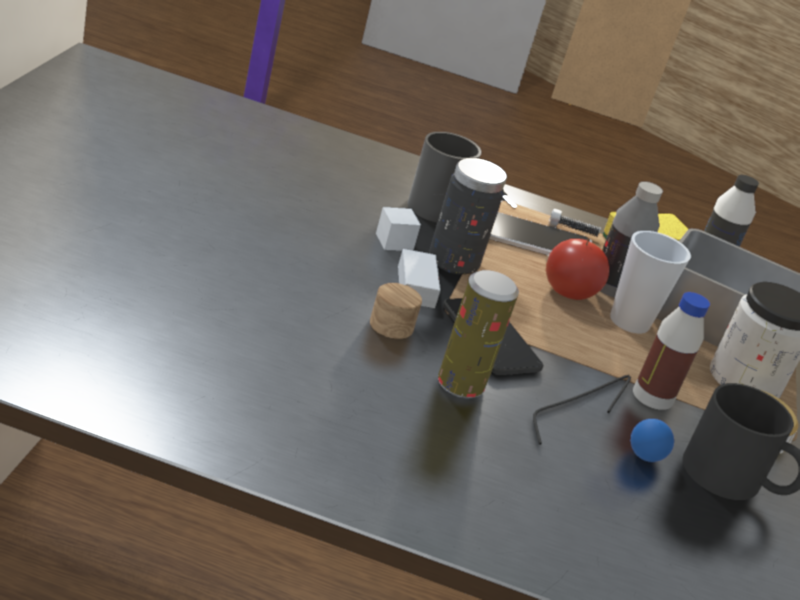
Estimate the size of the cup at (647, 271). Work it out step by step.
True size: about 12.7 cm
Opposite edges: (620, 327), (666, 235)
Size in the image = sqrt((666 - 620)^2 + (327 - 235)^2) = 103 px
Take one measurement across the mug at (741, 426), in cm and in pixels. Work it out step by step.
True size: about 12.1 cm
Opposite edges: (741, 384), (741, 499)
Size in the image = 499 - 384 = 115 px
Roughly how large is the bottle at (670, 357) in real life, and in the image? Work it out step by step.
True size: about 14.0 cm
Opposite edges: (649, 406), (698, 294)
Size in the image = sqrt((698 - 649)^2 + (406 - 294)^2) = 122 px
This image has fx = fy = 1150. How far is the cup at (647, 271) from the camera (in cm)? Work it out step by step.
Distance = focal length * true size / size in the image = 1150 * 12.7 / 103 = 141.8 cm
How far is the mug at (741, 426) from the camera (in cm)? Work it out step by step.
Distance = focal length * true size / size in the image = 1150 * 12.1 / 115 = 121.0 cm
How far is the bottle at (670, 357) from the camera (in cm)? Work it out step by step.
Distance = focal length * true size / size in the image = 1150 * 14.0 / 122 = 132.0 cm
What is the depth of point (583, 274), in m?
1.42
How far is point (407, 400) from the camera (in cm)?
120.2
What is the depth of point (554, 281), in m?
1.44
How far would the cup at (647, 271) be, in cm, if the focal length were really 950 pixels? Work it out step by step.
Distance = focal length * true size / size in the image = 950 * 12.7 / 103 = 117.1 cm
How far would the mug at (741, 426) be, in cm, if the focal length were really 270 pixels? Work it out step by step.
Distance = focal length * true size / size in the image = 270 * 12.1 / 115 = 28.4 cm
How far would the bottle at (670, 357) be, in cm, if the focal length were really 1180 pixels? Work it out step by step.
Distance = focal length * true size / size in the image = 1180 * 14.0 / 122 = 135.4 cm
